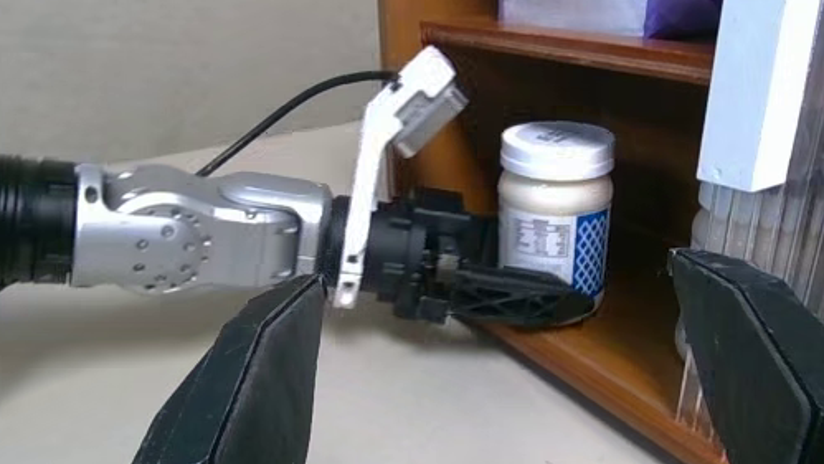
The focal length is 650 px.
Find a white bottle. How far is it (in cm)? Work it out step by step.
Pixel: (554, 189)
Edge pixels: (551, 272), (559, 122)
Size in pixels = sqrt((559 - 551)^2 + (272 - 122)^2) = 150 px
Actual size ≈ 7.5 cm
Distance from the camera = focal length * actual size / size in pixels = 650 * 7.5 / 150 = 32.5 cm
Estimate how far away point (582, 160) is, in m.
0.296
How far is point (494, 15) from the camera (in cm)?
37.7
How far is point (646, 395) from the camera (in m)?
0.270
